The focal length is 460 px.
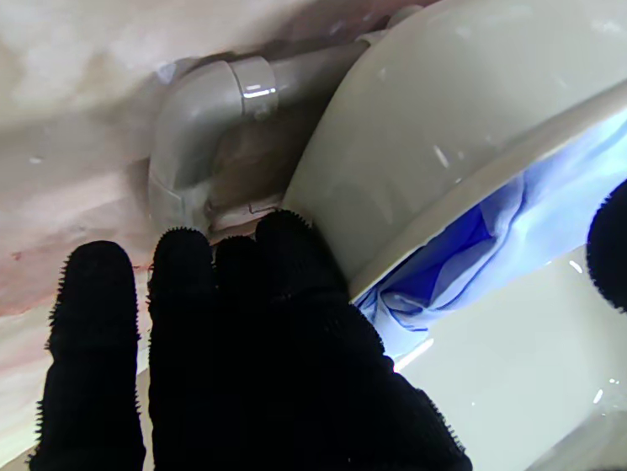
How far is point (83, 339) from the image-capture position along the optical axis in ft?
0.31

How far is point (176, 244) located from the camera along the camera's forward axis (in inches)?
4.56

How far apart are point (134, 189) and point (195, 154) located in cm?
3.8

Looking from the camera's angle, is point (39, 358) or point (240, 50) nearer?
point (240, 50)

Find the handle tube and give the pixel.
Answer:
[210,114]

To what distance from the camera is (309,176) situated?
0.13 metres

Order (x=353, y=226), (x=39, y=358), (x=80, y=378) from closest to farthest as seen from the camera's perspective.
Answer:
1. (x=80, y=378)
2. (x=353, y=226)
3. (x=39, y=358)

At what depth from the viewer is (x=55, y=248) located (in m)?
0.16

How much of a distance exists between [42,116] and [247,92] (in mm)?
53

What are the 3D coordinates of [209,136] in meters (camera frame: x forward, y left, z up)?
(0.130, 0.030, 0.028)

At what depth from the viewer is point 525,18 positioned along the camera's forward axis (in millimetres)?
105

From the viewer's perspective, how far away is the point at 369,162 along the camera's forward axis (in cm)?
11.3

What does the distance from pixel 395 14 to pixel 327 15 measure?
27 mm

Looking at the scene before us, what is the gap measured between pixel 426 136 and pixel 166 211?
8.1 centimetres

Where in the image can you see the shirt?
(596, 179)

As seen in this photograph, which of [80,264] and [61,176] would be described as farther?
[61,176]

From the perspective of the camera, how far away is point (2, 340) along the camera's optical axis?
20.1cm

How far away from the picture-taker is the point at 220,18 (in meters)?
0.12

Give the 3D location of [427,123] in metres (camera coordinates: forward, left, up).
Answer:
(0.104, -0.025, 0.025)
